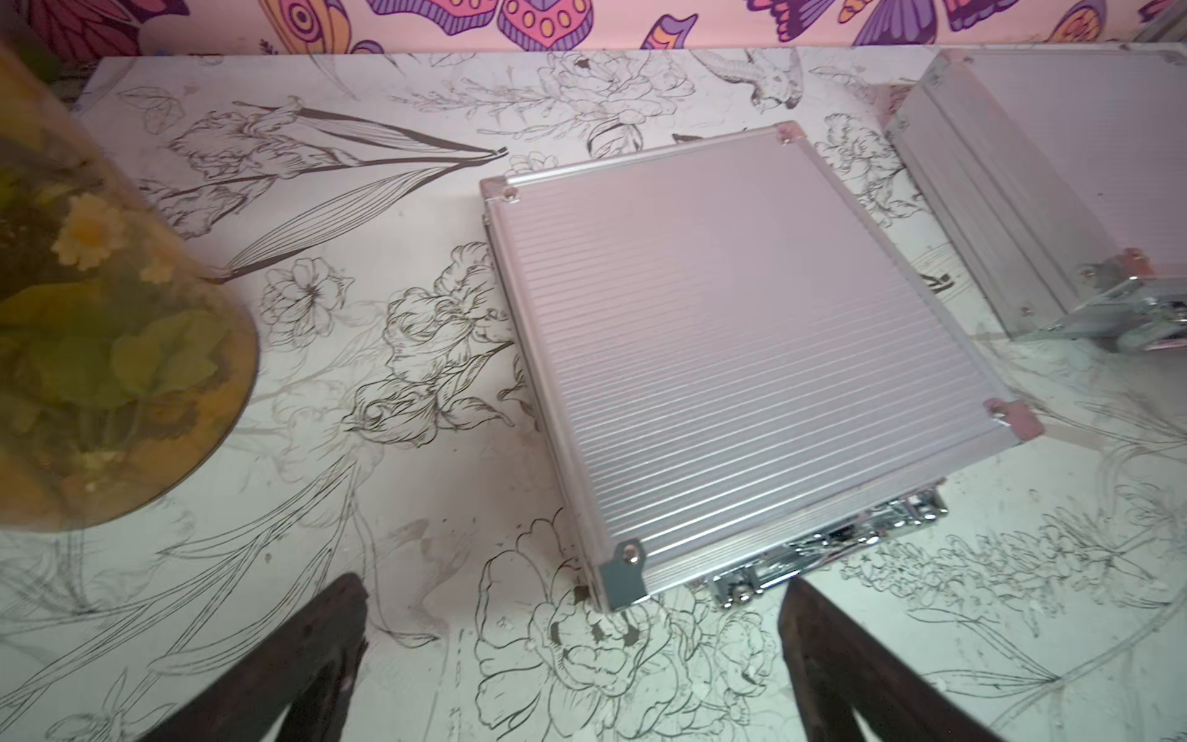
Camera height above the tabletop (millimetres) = 225
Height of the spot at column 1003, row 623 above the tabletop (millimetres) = 0
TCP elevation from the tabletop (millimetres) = 117
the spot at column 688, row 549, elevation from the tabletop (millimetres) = 62
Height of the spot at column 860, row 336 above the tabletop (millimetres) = 62
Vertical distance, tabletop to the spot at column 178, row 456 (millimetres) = 0
